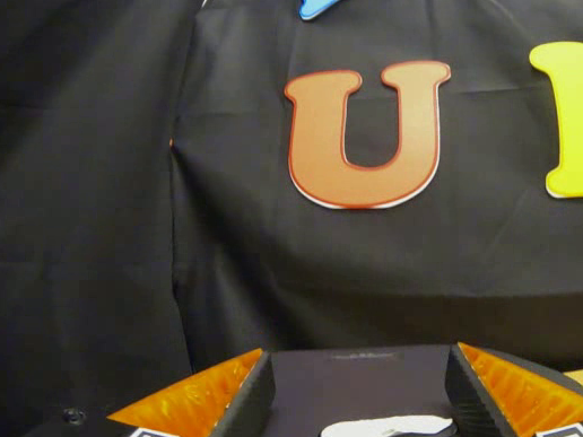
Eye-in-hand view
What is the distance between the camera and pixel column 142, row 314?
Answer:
Pixel column 142, row 314 sits about 26.3 inches away.
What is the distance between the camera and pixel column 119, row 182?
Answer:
Pixel column 119, row 182 sits about 26.1 inches away.
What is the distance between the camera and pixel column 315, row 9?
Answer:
Pixel column 315, row 9 sits about 25.4 inches away.
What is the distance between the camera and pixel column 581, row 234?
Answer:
Pixel column 581, row 234 sits about 15.7 inches away.
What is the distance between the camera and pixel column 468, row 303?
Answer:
Pixel column 468, row 303 sits about 18.9 inches away.
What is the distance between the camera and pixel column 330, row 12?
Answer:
Pixel column 330, row 12 sits about 24.8 inches away.
